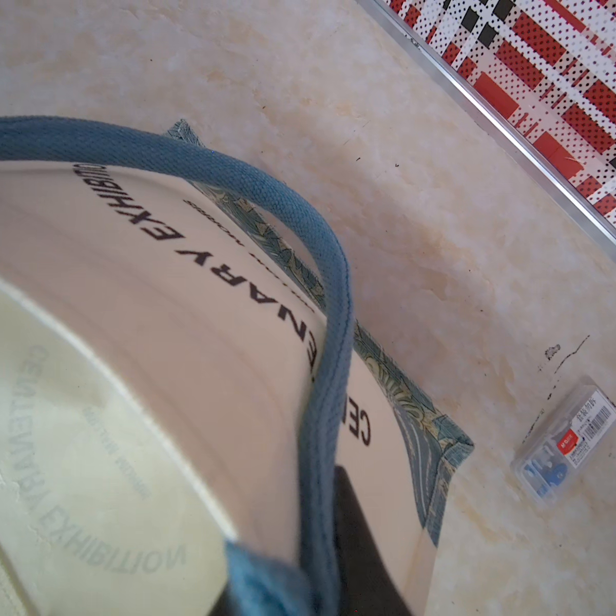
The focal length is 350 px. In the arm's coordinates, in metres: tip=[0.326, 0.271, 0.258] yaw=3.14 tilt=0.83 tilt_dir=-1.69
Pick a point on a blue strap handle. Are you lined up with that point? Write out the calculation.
Blue strap handle: pixel (274, 589)
Where the gripper would land if lowered straight down: (303, 501)
Gap right in the image ~ -0.010 m
Gap up in the image ~ -0.008 m
Image right, in the arm's axes = (cos(yaw), sin(yaw)) = (cos(3.14), sin(3.14)) = (-1.000, 0.002)
Image up, in the arm's axes = (-sin(yaw), cos(yaw)) = (-0.002, -1.000)
Move = gap right * image right + gap up * image up = -0.010 * (-1.000, 0.002) + (-0.008) * (-0.002, -1.000) = (0.010, 0.008) m
Target = tip + move = (0.326, 0.271) + (0.010, 0.008) = (0.336, 0.279) m
Length of the move = sqrt(0.010**2 + 0.008**2) = 0.013 m
Lined up (within 0.02 m)? 0.013 < 0.02, so yes
